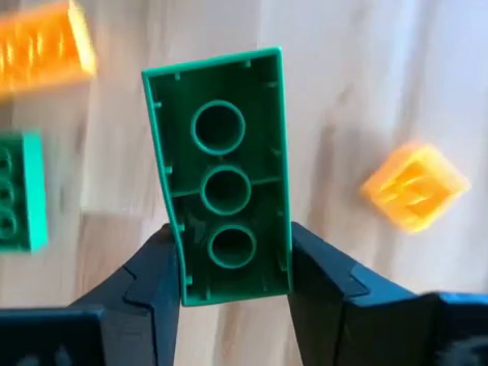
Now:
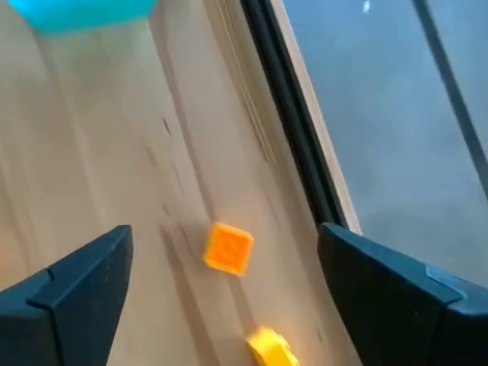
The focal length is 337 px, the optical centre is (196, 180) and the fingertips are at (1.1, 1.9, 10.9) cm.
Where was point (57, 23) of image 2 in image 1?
out of view
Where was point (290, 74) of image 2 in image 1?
out of view
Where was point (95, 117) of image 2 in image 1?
out of view
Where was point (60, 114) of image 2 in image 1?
out of view
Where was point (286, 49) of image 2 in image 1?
out of view
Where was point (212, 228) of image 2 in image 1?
[395, 154]
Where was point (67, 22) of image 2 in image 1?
out of view
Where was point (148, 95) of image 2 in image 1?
out of view
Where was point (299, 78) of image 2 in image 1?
out of view
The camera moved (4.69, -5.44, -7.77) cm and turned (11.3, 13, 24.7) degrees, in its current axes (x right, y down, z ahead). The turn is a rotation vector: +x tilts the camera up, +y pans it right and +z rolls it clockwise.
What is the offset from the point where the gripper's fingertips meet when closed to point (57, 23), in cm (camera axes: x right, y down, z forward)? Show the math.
Match in image 1: out of view, so can't triangulate
Estimated depth ~ 27.5 cm
Right of the camera ~ -11.5 cm
Down from the camera ~ -13.0 cm
From the fingertips = (right, down, depth) - fingertips = (-11.5, -13.0, 27.5) - (1.1, 1.9, 10.9) = (-12.6, -14.9, 16.6) cm
Between the fingers? no
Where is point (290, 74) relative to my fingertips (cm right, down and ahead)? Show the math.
Match in image 1: out of view, so can't triangulate
Estimated depth ~ 31.9 cm
Right of the camera ~ 9.0 cm
Down from the camera ~ -10.2 cm
From the fingertips = (right, down, depth) - fingertips = (9.0, -10.2, 31.9) - (1.1, 1.9, 10.9) = (7.9, -12.1, 21.0) cm
Between the fingers? no
